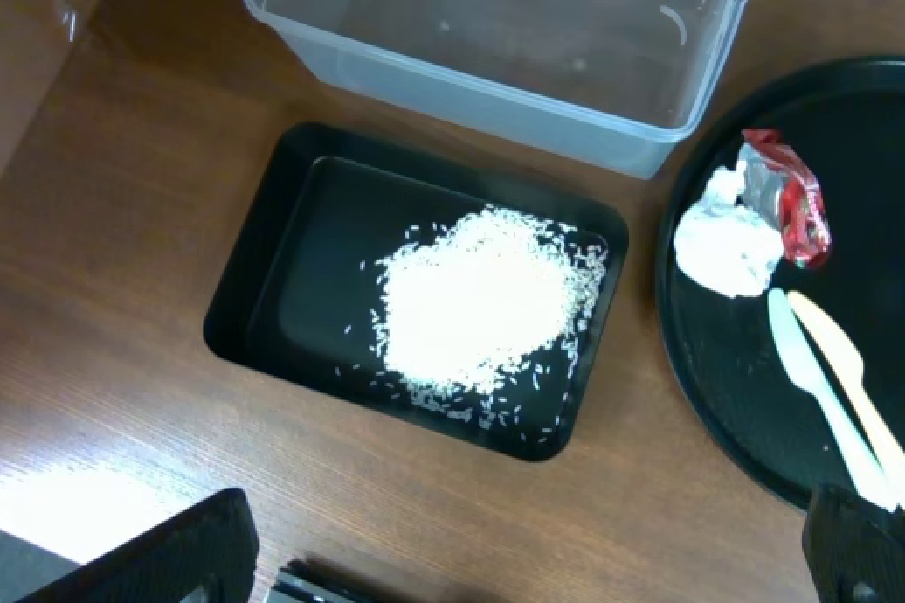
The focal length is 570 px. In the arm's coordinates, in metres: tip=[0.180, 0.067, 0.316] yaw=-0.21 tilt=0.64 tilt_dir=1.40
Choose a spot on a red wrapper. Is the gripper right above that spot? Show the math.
Red wrapper: at (799, 215)
Going straight down, the gripper lands at: (544, 440)
Offset right in the picture ≈ 0.178 m
Offset up in the picture ≈ 0.157 m
Picture right, in the arm's axes = (cos(yaw), sin(yaw)) = (cos(-0.21), sin(-0.21)) = (0.978, -0.208)
Picture up, in the arm's axes = (-sin(yaw), cos(yaw)) = (0.208, 0.978)
Move = offset right × picture right + offset up × picture up = 0.178 × (0.978, -0.208) + 0.157 × (0.208, 0.978) = (0.207, 0.117) m
Goal = tip + move = (0.180, 0.067) + (0.207, 0.117) = (0.387, 0.184) m
Length of the move = √(0.207² + 0.117²) = 0.238 m
Lined up (within 0.02 m)? 0.238 ≥ 0.02, so no
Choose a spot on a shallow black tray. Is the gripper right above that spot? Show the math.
Shallow black tray: at (352, 189)
Going straight down, the gripper lands at: (544, 440)
Offset right in the picture ≈ -0.153 m
Offset up in the picture ≈ 0.192 m
Picture right, in the arm's axes = (cos(yaw), sin(yaw)) = (cos(-0.21), sin(-0.21)) = (0.978, -0.208)
Picture up, in the arm's axes = (-sin(yaw), cos(yaw)) = (0.208, 0.978)
Move = offset right × picture right + offset up × picture up = -0.153 × (0.978, -0.208) + 0.192 × (0.208, 0.978) = (-0.110, 0.220) m
Goal = tip + move = (0.180, 0.067) + (-0.110, 0.220) = (0.070, 0.287) m
Length of the move = √((-0.110)² + 0.220²) = 0.246 m
Lined up (within 0.02 m)? 0.246 ≥ 0.02, so no
